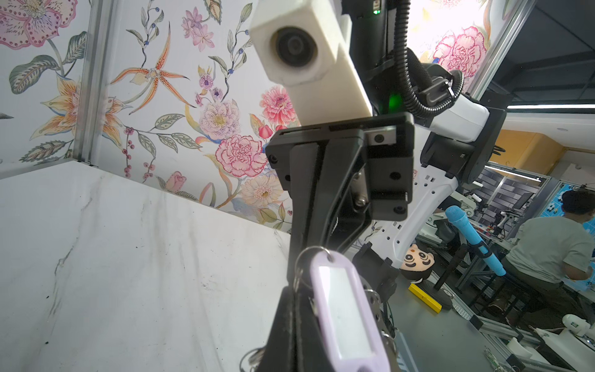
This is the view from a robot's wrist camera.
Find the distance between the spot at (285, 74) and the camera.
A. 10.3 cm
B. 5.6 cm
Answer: A
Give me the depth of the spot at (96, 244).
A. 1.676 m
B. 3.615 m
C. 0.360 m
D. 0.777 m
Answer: C
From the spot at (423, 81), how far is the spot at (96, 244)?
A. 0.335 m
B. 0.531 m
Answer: B
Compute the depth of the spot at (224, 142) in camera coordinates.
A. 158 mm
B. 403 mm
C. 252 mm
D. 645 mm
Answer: D
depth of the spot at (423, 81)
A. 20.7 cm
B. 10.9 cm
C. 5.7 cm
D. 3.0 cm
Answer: A
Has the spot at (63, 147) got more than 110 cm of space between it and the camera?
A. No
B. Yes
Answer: A
